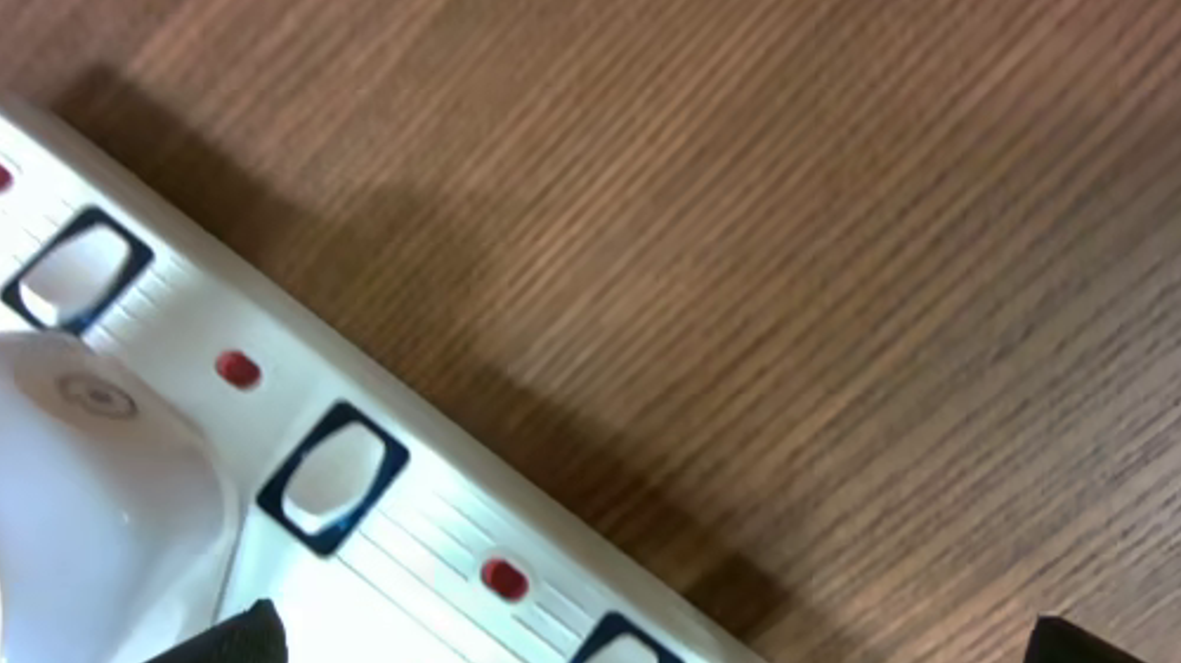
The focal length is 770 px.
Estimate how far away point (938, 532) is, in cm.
12.8
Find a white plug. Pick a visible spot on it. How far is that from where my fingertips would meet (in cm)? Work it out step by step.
Where the fingertips would meet: pixel (652, 653), depth ~ 9.5 cm
White plug: pixel (48, 494), depth ~ 8.9 cm
Ahead = object depth - fingertip depth = 8.9 - 9.5 = -0.6 cm
Right of the fingertips ~ -7.1 cm
Down from the fingertips ~ -2.1 cm
Straight-line distance = sqrt(ahead**2 + right**2 + down**2) = sqrt((-0.6)**2 + (-7.1)**2 + (-2.1)**2) = 7.4 cm
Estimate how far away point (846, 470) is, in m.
0.130
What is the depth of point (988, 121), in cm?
12.4
